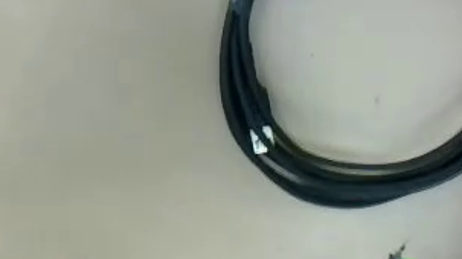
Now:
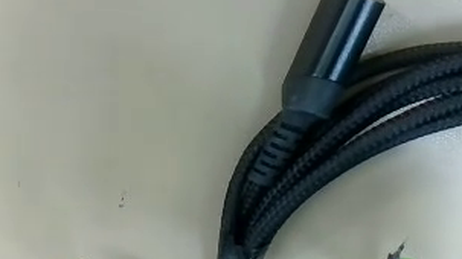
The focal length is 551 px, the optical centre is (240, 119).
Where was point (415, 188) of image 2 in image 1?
out of view
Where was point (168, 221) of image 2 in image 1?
out of view
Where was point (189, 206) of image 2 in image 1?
out of view
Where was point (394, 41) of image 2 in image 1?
out of view
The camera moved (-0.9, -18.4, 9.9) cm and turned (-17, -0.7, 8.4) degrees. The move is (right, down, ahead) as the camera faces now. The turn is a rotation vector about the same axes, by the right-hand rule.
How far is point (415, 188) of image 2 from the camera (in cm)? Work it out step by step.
In image 1: out of view, so can't triangulate
Depth by eye ≈ 15.0 cm
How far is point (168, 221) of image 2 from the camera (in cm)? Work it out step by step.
In image 1: out of view, so can't triangulate
Depth by eye ≈ 15.5 cm
